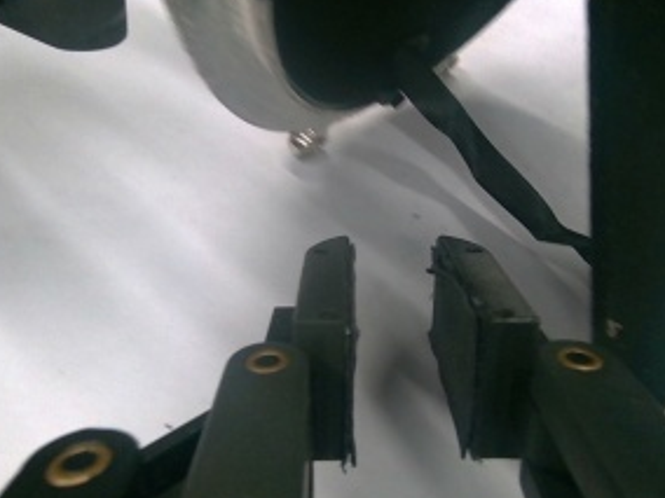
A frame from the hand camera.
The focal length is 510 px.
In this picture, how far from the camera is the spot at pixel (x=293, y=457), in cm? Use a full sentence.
Seen from the camera, the spot at pixel (x=293, y=457) lies at a depth of 5.2 centimetres.
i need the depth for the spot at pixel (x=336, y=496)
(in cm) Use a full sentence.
The distance from the camera to the spot at pixel (x=336, y=496) is 11.0 centimetres.
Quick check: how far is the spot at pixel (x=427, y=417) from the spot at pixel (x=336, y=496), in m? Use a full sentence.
Going straight from the spot at pixel (x=427, y=417) to the spot at pixel (x=336, y=496) covers 0.027 metres.
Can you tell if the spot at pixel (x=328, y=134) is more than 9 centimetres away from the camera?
Yes.
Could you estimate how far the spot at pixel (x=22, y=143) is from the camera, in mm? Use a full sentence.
The depth of the spot at pixel (x=22, y=143) is 178 millimetres.
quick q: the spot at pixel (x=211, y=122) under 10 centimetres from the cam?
No.
